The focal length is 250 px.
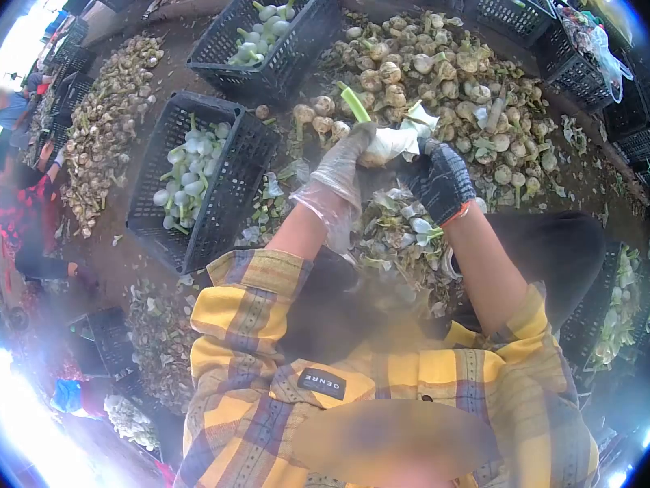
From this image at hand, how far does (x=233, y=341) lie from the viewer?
0.238m

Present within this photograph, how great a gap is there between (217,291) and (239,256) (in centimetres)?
5.9

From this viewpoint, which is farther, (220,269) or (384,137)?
(220,269)

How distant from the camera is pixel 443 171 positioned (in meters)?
0.249

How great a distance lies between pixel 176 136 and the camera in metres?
0.618

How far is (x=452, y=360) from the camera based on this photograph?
0.751ft

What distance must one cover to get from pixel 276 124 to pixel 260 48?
0.968 ft

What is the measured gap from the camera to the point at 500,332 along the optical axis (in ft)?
0.780

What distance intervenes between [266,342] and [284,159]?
1.873 ft

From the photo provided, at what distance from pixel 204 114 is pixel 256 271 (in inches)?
26.64

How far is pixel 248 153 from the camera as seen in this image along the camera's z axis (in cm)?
60.2

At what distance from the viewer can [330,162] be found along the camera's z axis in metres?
0.279

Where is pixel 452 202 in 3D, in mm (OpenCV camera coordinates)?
(144, -46, 254)

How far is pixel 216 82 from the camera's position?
61.7 centimetres

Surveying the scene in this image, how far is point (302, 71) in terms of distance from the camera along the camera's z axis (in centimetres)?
63.7

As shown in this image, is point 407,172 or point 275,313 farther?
point 407,172

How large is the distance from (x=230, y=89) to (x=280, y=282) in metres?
0.734

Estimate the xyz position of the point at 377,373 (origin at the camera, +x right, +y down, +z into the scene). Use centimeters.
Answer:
(5.7, 14.0, 24.2)

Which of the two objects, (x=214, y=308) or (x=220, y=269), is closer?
(x=214, y=308)

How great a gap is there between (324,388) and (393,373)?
0.076 metres

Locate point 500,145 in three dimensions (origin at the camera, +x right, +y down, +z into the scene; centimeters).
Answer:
(50.2, -28.1, 54.6)
